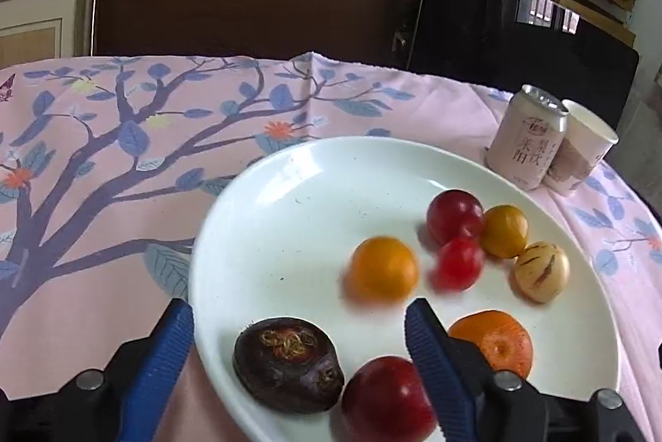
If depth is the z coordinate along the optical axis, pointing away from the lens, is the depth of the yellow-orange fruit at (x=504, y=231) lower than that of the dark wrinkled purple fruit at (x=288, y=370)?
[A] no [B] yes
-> A
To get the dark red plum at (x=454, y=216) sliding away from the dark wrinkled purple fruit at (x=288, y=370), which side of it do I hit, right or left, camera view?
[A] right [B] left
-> B
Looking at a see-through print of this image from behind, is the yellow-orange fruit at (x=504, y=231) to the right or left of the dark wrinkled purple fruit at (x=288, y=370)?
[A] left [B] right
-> A
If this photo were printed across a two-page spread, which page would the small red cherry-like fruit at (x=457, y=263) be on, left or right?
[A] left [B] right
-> B
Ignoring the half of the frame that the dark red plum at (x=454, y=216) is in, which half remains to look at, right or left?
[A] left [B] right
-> A
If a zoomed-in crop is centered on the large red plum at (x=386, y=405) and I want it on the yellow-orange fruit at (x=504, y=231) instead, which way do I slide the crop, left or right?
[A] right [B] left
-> A
